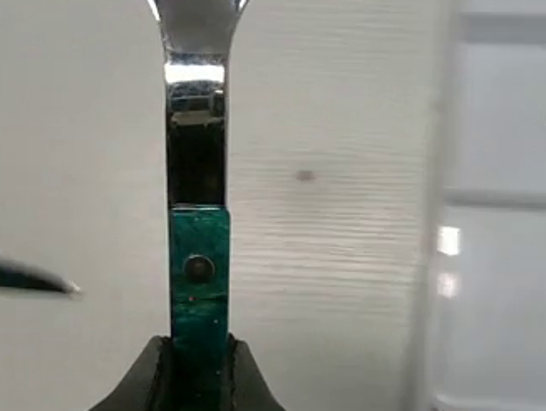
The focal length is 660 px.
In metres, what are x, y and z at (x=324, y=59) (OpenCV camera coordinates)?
(0.025, -0.073, 0.348)

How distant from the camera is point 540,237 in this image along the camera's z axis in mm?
326

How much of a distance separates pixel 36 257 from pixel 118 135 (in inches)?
3.13

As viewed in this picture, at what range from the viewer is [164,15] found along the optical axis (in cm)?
12.5

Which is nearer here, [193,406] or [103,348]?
[193,406]

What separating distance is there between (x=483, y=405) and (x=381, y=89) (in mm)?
164

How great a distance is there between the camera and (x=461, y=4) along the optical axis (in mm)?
346

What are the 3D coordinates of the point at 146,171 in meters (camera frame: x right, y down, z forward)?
(-0.067, -0.017, 0.348)

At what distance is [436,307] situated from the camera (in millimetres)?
327

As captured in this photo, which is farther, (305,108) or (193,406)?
(305,108)

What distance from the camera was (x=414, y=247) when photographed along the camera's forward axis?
332mm

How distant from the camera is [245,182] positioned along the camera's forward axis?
343mm

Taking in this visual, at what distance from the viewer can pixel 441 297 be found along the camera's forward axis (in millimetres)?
327

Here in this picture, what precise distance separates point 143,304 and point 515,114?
20.9cm

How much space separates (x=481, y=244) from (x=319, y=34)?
134 mm

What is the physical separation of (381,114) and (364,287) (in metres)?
0.087

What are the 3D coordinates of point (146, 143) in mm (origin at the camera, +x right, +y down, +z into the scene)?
(-67, -32, 350)

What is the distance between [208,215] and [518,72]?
257 mm

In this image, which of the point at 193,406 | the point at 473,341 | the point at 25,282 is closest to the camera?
the point at 193,406

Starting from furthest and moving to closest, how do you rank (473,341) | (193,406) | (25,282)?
(25,282) → (473,341) → (193,406)

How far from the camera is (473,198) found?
33.2 centimetres

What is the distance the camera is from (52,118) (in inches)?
14.01
